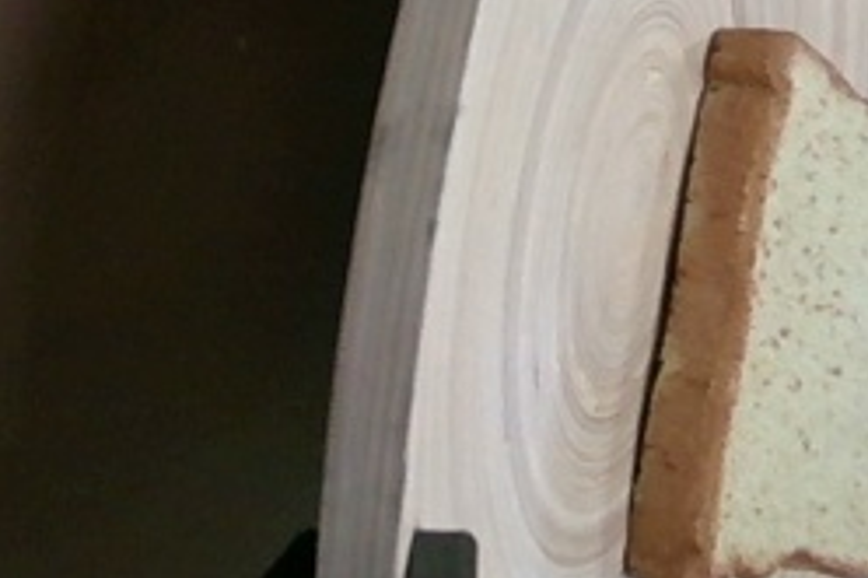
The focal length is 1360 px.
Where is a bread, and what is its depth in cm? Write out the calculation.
Pixel: (806, 327)
Edges: (777, 571), (863, 99)
Size in pixels = √((863 − 777)² + (571 − 99)²) = 480 px
True size ≈ 10.3 cm
Distance from the camera = focal length × true size / size in pixels = 1360 × 10.3 / 480 = 29.2 cm
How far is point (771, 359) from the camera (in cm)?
27.9
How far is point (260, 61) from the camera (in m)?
0.200
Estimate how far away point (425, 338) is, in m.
0.125
